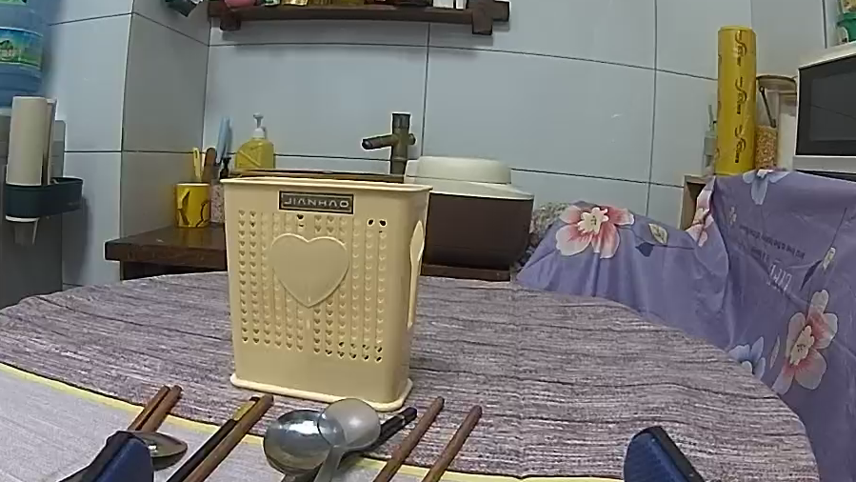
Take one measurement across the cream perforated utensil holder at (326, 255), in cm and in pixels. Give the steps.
Physical size ≈ 13.5 cm
Edge pixels: (230, 281), (415, 299)
Size in the image = √((415 − 230)² + (299 − 281)²) = 186 px
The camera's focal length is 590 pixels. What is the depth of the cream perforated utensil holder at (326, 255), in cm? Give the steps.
Depth = focal length × physical size ÷ size in the image = 590 × 13.5 ÷ 186 = 42.8 cm
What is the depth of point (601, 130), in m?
1.395
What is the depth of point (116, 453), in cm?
9.4
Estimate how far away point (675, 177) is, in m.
1.389
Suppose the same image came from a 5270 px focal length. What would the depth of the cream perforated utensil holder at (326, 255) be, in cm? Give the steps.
Depth = focal length × physical size ÷ size in the image = 5270 × 13.5 ÷ 186 = 382.5 cm
